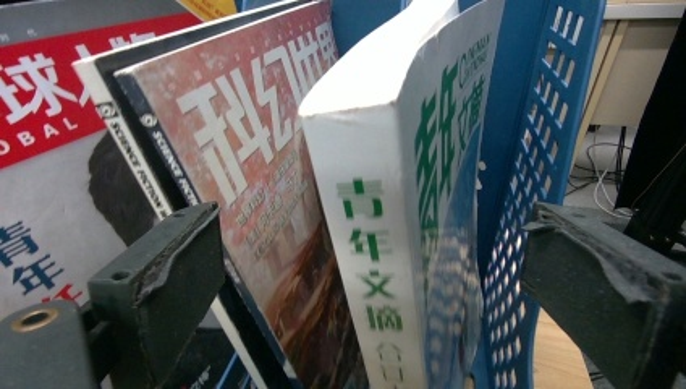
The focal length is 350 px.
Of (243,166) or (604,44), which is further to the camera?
(604,44)

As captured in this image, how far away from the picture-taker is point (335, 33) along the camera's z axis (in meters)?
0.254

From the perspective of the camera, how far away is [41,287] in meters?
0.173

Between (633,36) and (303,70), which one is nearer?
(303,70)

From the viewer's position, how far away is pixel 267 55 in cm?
15.9

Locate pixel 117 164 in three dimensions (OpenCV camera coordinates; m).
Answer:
(-0.128, -0.018, 0.199)

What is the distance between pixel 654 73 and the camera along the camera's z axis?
113.7cm

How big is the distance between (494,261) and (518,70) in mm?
153

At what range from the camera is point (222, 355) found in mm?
265

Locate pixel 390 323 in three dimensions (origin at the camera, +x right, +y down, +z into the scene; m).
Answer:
(0.012, 0.031, 0.085)

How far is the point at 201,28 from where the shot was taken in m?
0.139

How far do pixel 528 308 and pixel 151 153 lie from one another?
0.684ft

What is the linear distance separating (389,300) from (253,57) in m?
0.117

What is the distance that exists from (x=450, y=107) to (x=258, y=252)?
0.094 m

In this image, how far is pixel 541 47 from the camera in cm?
22.3

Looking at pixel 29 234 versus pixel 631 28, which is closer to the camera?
pixel 29 234

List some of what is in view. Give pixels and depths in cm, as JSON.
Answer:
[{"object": "red magazine", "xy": [49, 104], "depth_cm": 17.4}, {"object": "white book", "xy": [381, 201], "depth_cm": 6.7}]

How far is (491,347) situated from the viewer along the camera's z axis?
27.3 centimetres
